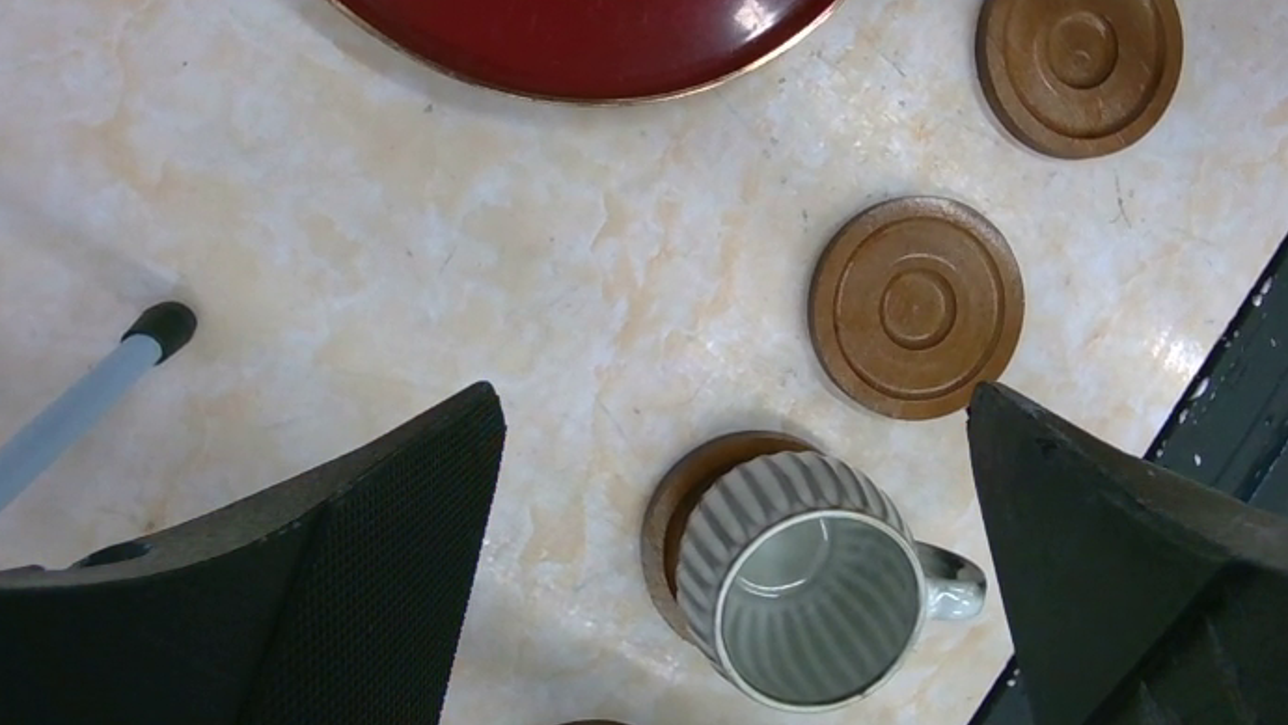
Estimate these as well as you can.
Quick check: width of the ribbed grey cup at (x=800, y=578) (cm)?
Best guess: 10.4 centimeters.

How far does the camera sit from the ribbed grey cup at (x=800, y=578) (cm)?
Roughly 38.3 centimeters from the viewpoint.

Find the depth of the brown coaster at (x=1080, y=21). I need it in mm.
Looks like 401 millimeters.

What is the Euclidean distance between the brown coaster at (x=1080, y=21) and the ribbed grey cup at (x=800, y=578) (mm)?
Approximately 308 millimeters.

